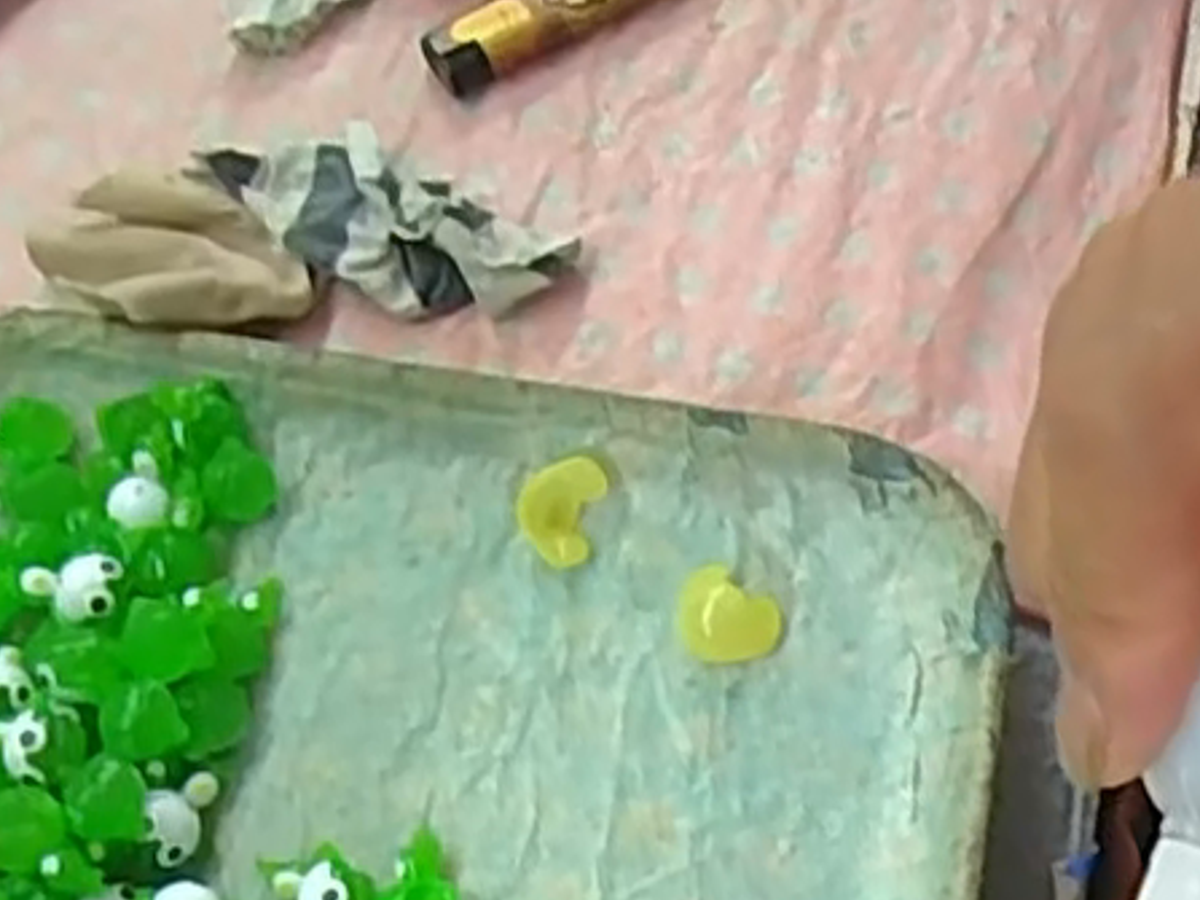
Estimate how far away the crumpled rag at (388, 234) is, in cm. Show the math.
Edges: (208, 148), (513, 310)
True size ≈ 8.5 cm
Size in the image = √((513 - 208)² + (310 - 148)²) = 345 px
Focal length ≈ 1630 px
Depth = focal length × true size / size in the image = 1630 × 8.5 / 345 = 40.2 cm
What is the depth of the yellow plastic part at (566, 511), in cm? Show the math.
Edges: (565, 456), (565, 570)
True size ≈ 2.5 cm
Size in the image = 570 - 456 = 114 px
Depth = focal length × true size / size in the image = 1630 × 2.5 / 114 = 35.7 cm
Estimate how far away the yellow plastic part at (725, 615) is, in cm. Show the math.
Edges: (678, 615), (784, 616)
True size ≈ 2.3 cm
Size in the image = √((784 - 678)² + (616 - 615)²) = 106 px
Depth = focal length × true size / size in the image = 1630 × 2.3 / 106 = 35.4 cm
